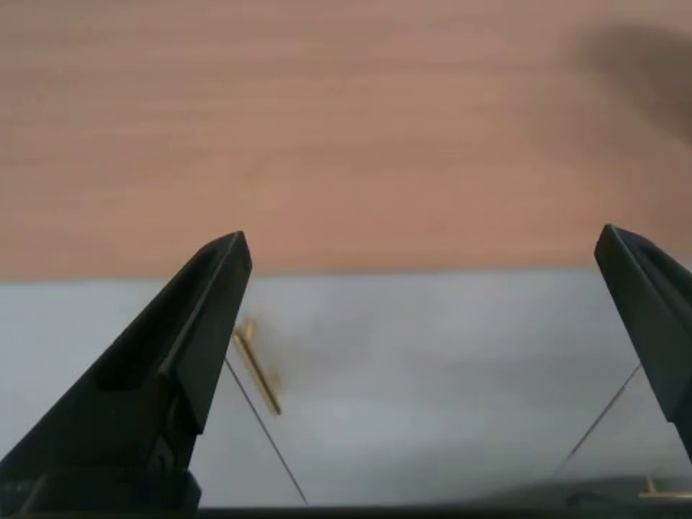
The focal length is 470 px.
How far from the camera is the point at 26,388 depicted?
19.21 inches

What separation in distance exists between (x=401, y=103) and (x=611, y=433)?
1.666 feet

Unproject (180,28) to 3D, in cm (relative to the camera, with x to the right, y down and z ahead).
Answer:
(-18.1, -25.6, 54.0)

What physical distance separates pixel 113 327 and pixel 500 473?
67.0 cm

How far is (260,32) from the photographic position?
1.702 ft

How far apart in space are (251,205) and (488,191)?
16.7 centimetres

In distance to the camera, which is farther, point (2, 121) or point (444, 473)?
point (444, 473)

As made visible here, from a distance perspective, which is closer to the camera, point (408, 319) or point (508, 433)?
point (408, 319)

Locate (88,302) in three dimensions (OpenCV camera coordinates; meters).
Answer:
(-0.183, 0.031, 0.354)

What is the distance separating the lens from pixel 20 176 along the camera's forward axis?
38.4 cm

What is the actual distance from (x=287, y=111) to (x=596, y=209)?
0.261m

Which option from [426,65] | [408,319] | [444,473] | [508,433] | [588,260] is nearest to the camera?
[588,260]

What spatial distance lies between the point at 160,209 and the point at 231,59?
8.47 inches

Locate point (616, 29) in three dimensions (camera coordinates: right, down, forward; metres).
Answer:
(0.289, -0.247, 0.475)

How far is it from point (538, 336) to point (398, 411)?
20.7 centimetres

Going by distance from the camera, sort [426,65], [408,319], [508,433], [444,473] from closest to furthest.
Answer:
[408,319], [426,65], [508,433], [444,473]

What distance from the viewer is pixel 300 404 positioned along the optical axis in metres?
0.513

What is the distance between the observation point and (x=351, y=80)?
43.7 cm

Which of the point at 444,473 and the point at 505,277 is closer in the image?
the point at 505,277

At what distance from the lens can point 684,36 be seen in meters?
0.456

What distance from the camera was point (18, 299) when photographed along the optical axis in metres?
0.356

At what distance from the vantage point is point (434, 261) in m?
0.291

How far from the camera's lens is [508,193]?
0.321 metres
